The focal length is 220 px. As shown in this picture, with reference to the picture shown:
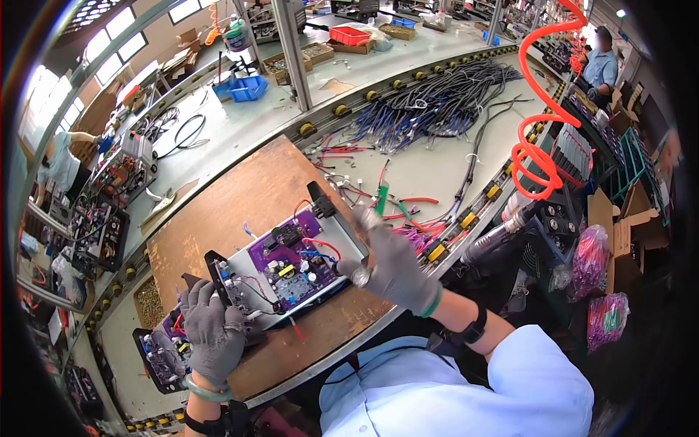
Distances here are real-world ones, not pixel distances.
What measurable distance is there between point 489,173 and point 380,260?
0.642m

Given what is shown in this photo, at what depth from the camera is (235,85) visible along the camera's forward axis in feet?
2.448

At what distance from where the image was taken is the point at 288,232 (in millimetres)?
352

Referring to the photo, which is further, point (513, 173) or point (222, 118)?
point (222, 118)

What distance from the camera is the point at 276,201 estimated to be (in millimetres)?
568

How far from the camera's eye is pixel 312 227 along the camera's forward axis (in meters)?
0.387

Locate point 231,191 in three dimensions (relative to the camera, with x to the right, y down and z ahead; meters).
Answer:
(-0.335, -0.063, 0.589)

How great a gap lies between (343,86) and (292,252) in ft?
2.209

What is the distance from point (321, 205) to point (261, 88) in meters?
0.676

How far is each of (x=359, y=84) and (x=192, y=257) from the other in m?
0.822

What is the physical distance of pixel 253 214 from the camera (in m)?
0.553

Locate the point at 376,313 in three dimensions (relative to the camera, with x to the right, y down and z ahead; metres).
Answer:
(0.063, 0.214, 0.438)

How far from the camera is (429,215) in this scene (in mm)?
600

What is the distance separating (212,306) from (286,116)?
0.641 metres

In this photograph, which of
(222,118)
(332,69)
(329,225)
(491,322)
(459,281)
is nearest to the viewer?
(491,322)

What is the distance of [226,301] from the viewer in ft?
0.907

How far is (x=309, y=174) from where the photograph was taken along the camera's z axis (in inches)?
23.27

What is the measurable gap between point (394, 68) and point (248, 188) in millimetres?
773

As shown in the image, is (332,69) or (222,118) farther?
(332,69)

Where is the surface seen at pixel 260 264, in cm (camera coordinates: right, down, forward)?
(-14.7, 8.7, 35.4)

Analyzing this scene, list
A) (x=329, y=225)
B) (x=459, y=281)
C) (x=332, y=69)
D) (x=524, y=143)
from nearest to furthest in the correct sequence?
(x=524, y=143), (x=329, y=225), (x=459, y=281), (x=332, y=69)

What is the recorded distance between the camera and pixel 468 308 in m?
0.257

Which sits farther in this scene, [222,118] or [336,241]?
[222,118]
